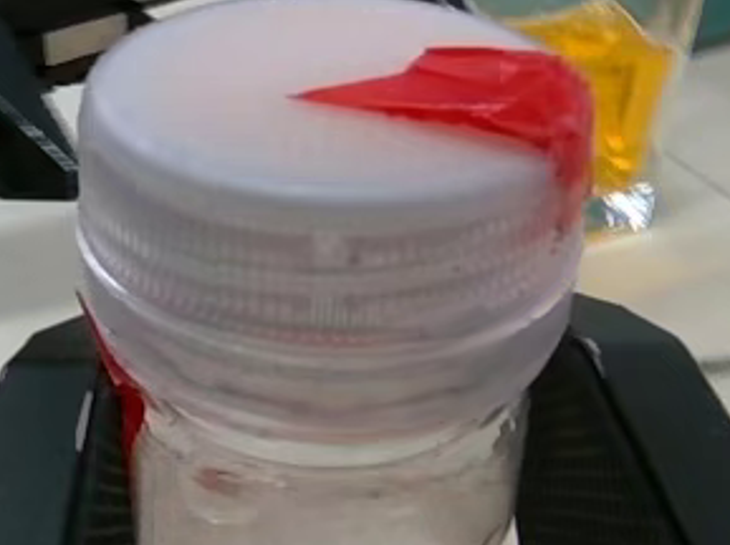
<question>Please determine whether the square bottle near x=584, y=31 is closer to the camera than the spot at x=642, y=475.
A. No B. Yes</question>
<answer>A</answer>
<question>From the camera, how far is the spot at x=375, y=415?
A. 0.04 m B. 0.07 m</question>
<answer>B</answer>
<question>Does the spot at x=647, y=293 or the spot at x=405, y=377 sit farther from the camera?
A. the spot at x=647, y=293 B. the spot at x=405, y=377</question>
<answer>A</answer>
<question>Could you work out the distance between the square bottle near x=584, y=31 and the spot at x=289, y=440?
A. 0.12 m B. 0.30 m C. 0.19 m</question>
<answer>B</answer>
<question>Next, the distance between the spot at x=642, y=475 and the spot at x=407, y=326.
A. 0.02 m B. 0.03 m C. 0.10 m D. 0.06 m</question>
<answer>A</answer>
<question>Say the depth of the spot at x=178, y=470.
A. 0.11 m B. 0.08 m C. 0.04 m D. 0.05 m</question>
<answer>B</answer>
